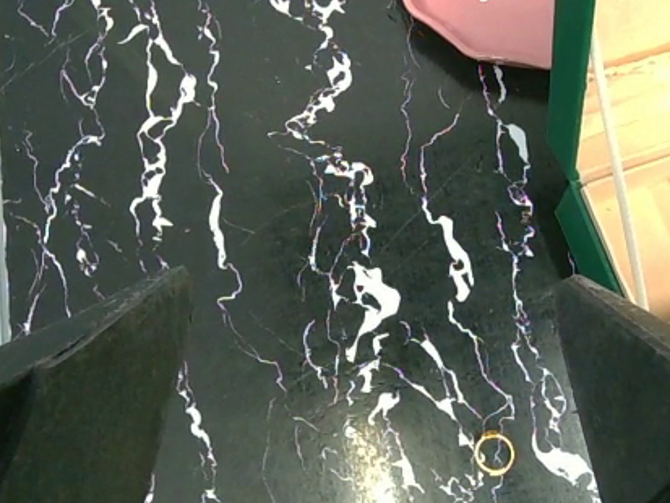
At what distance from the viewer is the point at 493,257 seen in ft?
1.226

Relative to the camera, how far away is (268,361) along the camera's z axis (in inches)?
15.31

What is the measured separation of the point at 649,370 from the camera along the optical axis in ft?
0.311

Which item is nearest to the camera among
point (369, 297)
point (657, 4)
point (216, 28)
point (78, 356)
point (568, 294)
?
point (78, 356)

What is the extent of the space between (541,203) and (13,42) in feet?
1.301

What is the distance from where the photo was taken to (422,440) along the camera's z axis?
362 mm

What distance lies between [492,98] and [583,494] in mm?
237

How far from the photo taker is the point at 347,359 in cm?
38.0

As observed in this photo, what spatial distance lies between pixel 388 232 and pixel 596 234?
0.418 ft

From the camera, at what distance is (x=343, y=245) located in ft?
1.291

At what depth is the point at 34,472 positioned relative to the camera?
0.089m

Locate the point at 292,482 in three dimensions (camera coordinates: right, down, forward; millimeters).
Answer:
(-23, 131, 372)

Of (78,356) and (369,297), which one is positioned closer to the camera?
(78,356)

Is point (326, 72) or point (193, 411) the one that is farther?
point (326, 72)

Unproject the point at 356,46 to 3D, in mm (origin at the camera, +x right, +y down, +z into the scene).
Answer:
(14, -139, 419)

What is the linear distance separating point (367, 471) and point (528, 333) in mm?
120

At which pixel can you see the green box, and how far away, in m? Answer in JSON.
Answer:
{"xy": [575, 5], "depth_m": 0.224}

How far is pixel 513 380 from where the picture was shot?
358 mm

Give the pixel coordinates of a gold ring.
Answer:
[497,453]
